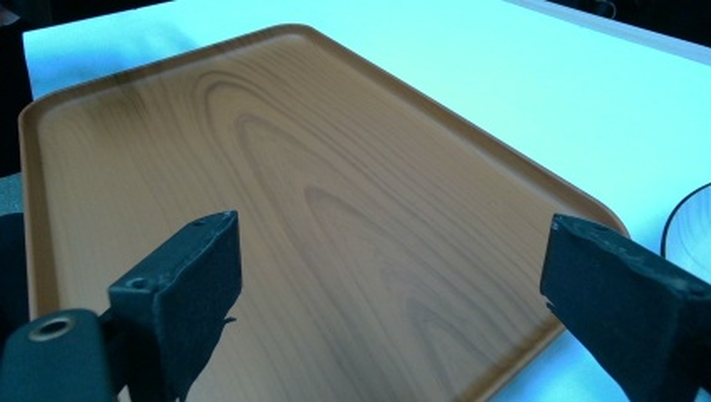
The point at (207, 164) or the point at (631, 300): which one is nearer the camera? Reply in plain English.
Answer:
Of the point at (631, 300) and the point at (207, 164), the one nearer the lens is the point at (631, 300).
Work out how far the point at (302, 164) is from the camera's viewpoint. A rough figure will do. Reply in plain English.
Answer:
The camera sees the point at (302, 164) at a depth of 0.25 metres.
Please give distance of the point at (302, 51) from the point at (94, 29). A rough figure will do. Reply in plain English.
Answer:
Straight-line distance, the point at (302, 51) to the point at (94, 29): 0.29 metres.
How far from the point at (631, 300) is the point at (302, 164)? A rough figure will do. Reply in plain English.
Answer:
A straight line from the point at (302, 164) to the point at (631, 300) would be 0.21 metres long.
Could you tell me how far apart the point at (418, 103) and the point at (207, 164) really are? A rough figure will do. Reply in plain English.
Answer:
The point at (418, 103) and the point at (207, 164) are 0.16 metres apart.
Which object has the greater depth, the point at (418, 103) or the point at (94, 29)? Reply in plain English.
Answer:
As for the point at (418, 103) and the point at (94, 29), the farther away is the point at (94, 29).
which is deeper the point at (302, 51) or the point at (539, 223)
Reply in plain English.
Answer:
Of the point at (302, 51) and the point at (539, 223), the one with the larger depth is the point at (302, 51).
